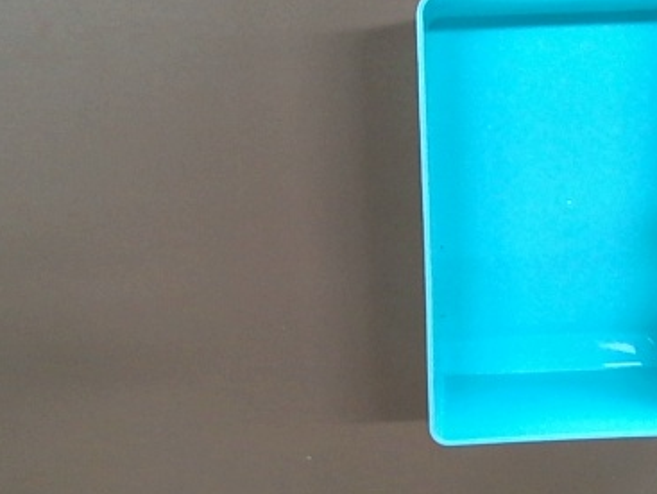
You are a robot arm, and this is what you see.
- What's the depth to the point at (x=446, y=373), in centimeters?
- It's roughly 60.1 cm from the lens.
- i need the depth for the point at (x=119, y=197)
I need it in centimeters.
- Depth: 58.7 cm.
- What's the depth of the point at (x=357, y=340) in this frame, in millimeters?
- That's 599 mm.
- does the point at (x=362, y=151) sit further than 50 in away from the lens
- Nope
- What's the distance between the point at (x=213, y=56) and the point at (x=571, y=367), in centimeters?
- Around 39.4 cm.
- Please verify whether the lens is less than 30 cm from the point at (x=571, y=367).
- Nope
